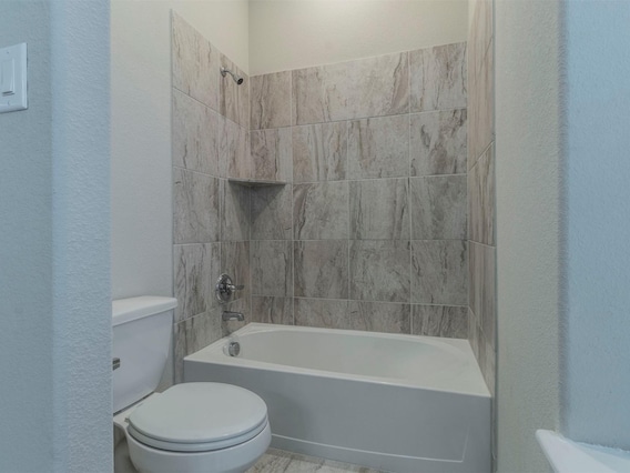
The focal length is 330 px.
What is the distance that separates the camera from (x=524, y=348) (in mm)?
780

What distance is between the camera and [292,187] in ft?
7.24

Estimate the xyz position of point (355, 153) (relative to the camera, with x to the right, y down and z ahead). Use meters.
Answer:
(0.26, -0.52, 2.08)

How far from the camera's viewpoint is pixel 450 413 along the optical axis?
1319 millimetres

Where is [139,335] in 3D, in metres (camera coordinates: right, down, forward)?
(-0.69, 0.39, 1.33)

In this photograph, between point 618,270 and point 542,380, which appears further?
point 542,380

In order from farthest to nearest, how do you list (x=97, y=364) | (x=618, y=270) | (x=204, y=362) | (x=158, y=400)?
1. (x=204, y=362)
2. (x=158, y=400)
3. (x=97, y=364)
4. (x=618, y=270)

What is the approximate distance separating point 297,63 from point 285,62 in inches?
3.7

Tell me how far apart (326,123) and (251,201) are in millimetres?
719

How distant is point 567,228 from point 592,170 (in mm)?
98

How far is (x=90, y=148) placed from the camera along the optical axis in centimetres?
60

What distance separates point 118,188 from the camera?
141 centimetres

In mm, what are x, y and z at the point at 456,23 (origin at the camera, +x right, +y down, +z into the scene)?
(817, -1223, 1886)

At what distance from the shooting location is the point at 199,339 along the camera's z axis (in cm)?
180

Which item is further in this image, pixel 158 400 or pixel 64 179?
pixel 158 400

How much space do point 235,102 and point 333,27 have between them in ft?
2.58

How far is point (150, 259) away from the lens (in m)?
1.55

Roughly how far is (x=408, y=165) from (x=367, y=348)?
1.12 meters

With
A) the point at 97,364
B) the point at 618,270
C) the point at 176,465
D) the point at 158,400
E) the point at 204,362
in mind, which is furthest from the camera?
the point at 204,362

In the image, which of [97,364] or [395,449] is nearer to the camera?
[97,364]

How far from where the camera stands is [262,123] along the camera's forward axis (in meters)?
2.29

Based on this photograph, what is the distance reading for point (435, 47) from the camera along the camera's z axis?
1909mm

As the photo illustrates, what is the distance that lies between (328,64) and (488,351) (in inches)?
73.3
